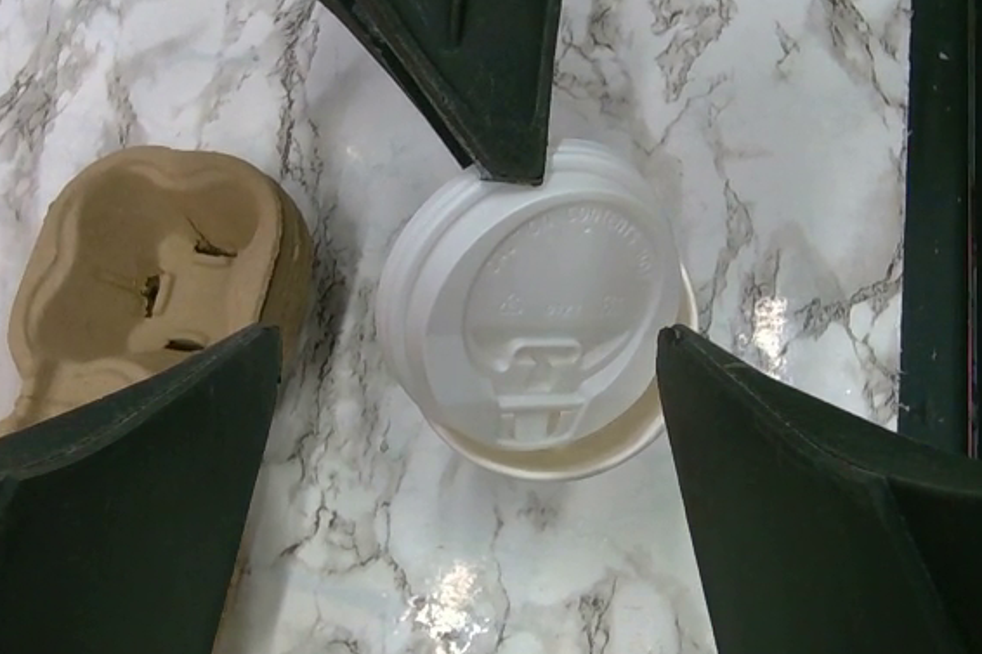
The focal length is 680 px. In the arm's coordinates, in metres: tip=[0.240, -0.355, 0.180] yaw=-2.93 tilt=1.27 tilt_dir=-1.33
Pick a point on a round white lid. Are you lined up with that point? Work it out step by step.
Round white lid: pixel (523, 306)
Going straight down, the gripper lands at: (484, 374)
Gap right in the picture ≈ 0.012 m
Gap up in the picture ≈ 0.016 m
Picture right, in the arm's axes = (cos(yaw), sin(yaw)) = (cos(-2.93), sin(-2.93)) = (-0.978, -0.210)
Picture up, in the arm's axes = (-sin(yaw), cos(yaw)) = (0.210, -0.978)
Move = gap right × picture right + gap up × picture up = 0.012 × (-0.978, -0.210) + 0.016 × (0.210, -0.978) = (-0.008, -0.018) m
Goal = tip + move = (0.240, -0.355) + (-0.008, -0.018) = (0.232, -0.373) m
Distance to move = √((-0.008)² + (-0.018)²) = 0.01970 m
Lined up (within 0.02 m)? 0.01970 < 0.02, so yes
